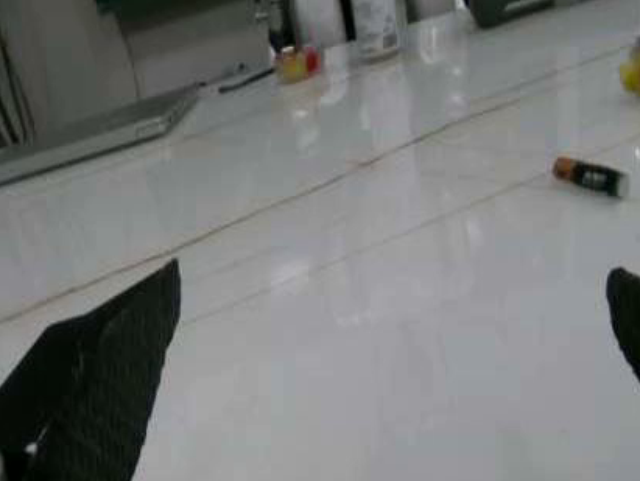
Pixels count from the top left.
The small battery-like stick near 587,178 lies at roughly 27.0 centimetres from the camera.
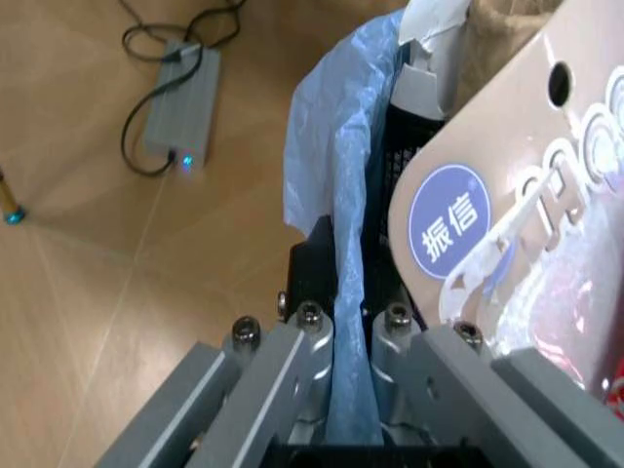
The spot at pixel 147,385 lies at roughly 60.3 centimetres from the camera.
